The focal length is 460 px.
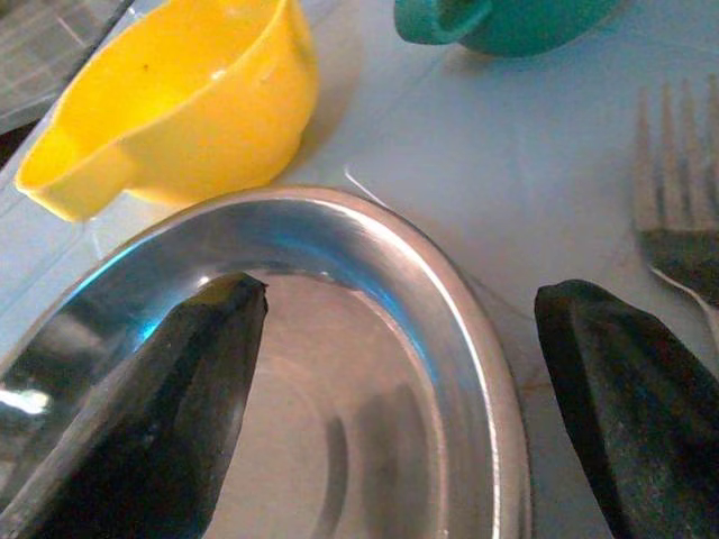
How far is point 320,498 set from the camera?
112 mm

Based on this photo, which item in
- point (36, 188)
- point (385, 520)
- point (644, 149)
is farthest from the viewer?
point (36, 188)

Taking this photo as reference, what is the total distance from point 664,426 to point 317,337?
9.3cm

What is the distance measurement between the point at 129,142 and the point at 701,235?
161mm

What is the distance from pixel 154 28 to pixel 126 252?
121mm

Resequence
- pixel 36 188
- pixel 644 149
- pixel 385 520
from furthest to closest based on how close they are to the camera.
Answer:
1. pixel 36 188
2. pixel 644 149
3. pixel 385 520

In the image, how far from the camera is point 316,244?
5.37 inches

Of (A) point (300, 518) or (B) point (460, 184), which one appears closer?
(A) point (300, 518)

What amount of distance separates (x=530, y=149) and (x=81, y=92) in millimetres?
191

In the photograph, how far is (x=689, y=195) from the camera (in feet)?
0.368

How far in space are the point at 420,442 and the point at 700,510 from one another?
0.197 feet

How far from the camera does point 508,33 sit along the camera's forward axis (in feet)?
0.507

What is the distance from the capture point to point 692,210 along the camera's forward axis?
110 mm

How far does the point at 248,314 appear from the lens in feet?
0.292

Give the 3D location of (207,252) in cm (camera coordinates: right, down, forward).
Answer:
(-5.2, -0.5, 15.4)

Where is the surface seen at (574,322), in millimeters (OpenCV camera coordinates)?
(36, 10, 77)

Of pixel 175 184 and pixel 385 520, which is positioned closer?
pixel 385 520

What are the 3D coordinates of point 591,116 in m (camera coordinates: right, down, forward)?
(0.072, -0.047, 0.140)

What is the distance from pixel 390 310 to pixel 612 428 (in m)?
0.067

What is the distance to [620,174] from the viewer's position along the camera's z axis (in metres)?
0.124

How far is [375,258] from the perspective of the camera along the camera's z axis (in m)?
0.120

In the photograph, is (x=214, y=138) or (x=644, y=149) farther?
(x=214, y=138)

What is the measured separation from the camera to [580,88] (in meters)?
0.148
